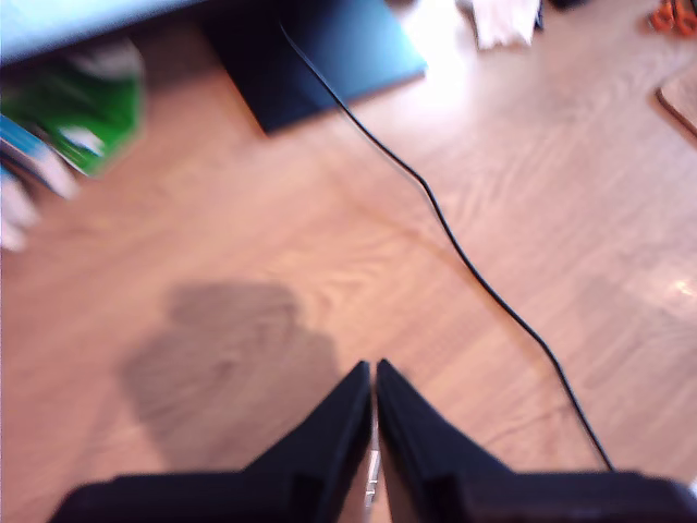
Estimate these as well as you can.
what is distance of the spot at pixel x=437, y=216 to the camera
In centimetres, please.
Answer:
43.9 cm
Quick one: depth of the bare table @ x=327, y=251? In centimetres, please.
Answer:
41.6 cm
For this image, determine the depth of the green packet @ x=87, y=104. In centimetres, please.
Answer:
42.2 cm
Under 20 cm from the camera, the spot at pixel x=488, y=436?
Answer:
no
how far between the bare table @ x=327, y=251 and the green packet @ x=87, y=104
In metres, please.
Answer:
0.240 m
